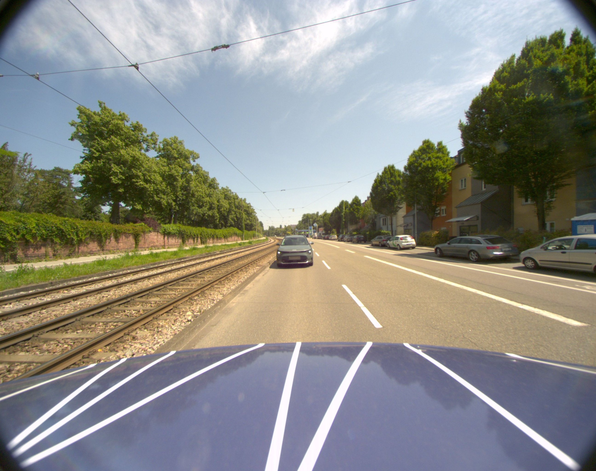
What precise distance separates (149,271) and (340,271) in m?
9.21

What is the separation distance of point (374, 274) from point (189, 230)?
27.7 metres

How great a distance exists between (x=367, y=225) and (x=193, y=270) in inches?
1704

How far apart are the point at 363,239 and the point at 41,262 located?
37.2m

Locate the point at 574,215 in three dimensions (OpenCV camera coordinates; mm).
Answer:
(17256, -1400, 13109)

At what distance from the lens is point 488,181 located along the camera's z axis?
15.4 m

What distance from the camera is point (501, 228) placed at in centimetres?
1805

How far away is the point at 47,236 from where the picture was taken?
12347 mm

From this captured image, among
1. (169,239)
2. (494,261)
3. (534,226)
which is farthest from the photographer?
(169,239)

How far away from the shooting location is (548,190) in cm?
1341

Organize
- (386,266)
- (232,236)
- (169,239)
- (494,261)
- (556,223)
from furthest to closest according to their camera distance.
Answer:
(232,236) → (169,239) → (556,223) → (494,261) → (386,266)

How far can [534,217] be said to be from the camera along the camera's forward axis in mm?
16265

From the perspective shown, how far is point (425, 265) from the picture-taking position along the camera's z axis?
11.1m

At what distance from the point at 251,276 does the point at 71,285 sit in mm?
6307

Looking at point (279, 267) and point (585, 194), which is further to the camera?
point (585, 194)

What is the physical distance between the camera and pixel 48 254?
1257 cm

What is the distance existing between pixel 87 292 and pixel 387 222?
44.4 metres

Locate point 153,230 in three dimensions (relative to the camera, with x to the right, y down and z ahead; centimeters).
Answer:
(-1551, -77, 2225)

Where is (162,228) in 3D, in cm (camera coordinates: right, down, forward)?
(-1547, -109, 2376)

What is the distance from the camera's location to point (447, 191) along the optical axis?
22.8m

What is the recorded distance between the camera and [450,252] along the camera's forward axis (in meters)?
13.8

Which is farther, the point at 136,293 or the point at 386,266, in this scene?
the point at 386,266

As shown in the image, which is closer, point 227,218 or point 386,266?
point 386,266
